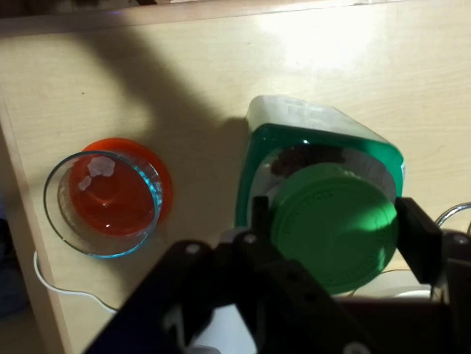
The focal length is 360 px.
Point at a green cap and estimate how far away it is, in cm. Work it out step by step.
Pixel: (335, 220)
Edge pixels: (283, 183), (385, 265)
Span in the image = √((385 - 283)² + (265 - 183)²) = 131 px
True span ≈ 5.6 cm
Distance from the camera = focal length · true span / span in the image = 360 · 5.6 / 131 = 15.4 cm
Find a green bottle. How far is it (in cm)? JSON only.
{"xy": [324, 166], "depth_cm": 15.6}
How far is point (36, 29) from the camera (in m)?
0.495
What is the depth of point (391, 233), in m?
0.151
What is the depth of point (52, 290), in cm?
60.5
